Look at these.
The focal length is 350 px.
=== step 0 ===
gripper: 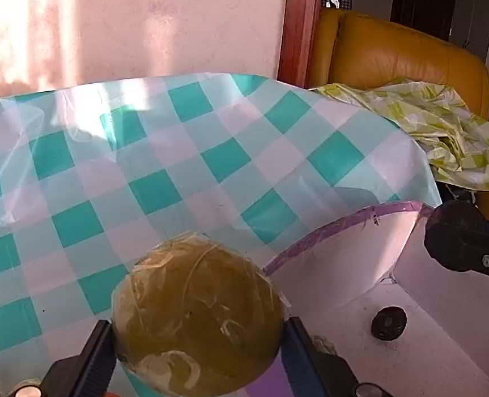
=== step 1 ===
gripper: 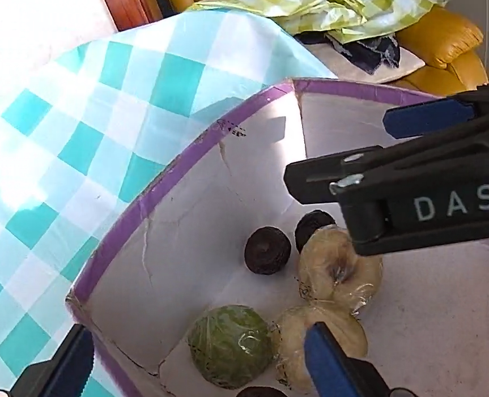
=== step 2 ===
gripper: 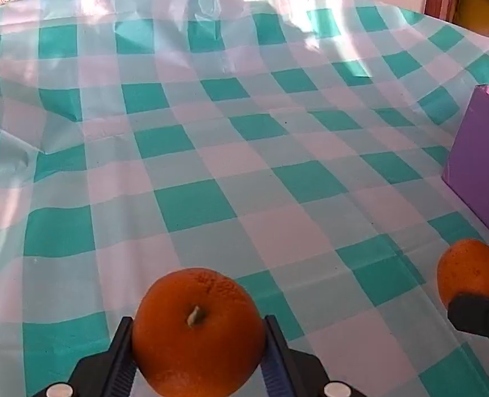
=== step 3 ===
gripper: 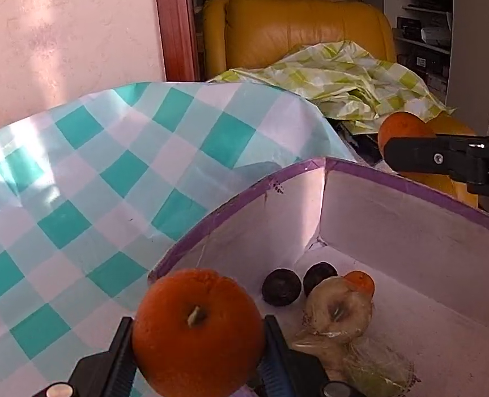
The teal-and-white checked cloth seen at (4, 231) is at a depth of 38.1 cm.
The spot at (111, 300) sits 33.9 cm from the camera.
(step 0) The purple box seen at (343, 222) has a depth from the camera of 29.8 cm.
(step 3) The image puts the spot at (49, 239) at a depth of 39.3 cm.
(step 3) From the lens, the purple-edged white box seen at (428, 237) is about 31.9 cm away.
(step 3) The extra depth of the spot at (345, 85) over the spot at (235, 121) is 64.1 cm.
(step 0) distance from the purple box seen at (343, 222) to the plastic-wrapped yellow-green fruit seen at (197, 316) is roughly 22.4 cm
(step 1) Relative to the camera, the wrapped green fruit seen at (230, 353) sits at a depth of 20.9 cm.
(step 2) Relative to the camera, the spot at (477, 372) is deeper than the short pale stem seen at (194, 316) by 8.6 cm.
